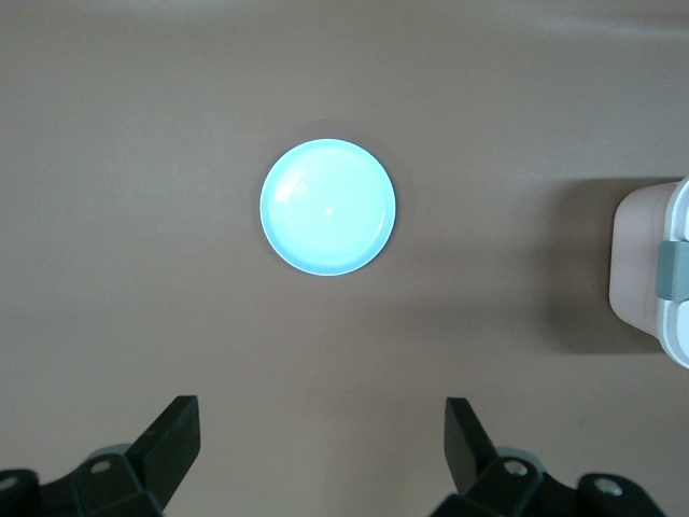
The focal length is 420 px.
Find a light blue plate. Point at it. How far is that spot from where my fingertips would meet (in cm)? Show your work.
Where the fingertips would meet: at (321, 421), depth: about 16.4 cm
Light blue plate: at (326, 194), depth: about 58.0 cm
Ahead = object depth - fingertip depth = 58.0 - 16.4 = 41.6 cm
Right of the fingertips: about -1.9 cm
Down from the fingertips: about -15.8 cm
Straight-line distance = sqrt(ahead^2 + right^2 + down^2) = sqrt(41.6^2 + (-1.9)^2 + (-15.8)^2) = 44.5 cm
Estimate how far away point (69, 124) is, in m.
0.572
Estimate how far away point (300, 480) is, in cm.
63.9
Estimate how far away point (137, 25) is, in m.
0.558
